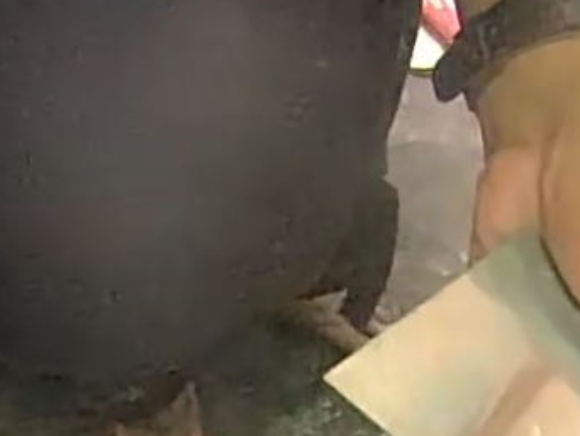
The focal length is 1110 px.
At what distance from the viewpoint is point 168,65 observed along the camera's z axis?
146.9 centimetres

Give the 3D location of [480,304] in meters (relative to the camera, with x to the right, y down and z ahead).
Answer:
(0.064, 0.029, 0.368)

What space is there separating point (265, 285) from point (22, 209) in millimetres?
336

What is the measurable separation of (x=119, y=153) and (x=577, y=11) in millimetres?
1170

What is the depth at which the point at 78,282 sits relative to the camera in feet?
4.842

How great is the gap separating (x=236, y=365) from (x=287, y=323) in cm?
8.9

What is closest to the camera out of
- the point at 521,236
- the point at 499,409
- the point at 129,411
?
the point at 499,409

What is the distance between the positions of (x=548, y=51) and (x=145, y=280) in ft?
3.682

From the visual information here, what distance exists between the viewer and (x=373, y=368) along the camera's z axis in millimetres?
343

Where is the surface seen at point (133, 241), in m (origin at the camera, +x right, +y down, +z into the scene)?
(-0.212, 0.033, 1.517)

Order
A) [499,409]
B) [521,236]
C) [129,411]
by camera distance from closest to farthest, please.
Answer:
[499,409] → [521,236] → [129,411]

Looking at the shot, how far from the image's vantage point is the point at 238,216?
5.014 feet

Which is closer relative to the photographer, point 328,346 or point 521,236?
point 521,236

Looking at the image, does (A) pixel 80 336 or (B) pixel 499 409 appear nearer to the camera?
(B) pixel 499 409

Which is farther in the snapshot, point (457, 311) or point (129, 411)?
point (129, 411)

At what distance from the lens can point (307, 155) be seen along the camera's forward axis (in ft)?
5.001

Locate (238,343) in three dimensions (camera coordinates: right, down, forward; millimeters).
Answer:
(-69, 169, 1496)

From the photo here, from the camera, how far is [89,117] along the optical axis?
146.8cm

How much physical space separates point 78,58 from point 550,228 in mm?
1143

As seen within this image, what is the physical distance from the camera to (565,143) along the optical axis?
382 millimetres

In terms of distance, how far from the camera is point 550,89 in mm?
396

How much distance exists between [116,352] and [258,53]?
0.429 metres

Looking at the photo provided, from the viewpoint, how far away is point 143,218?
4.948 feet
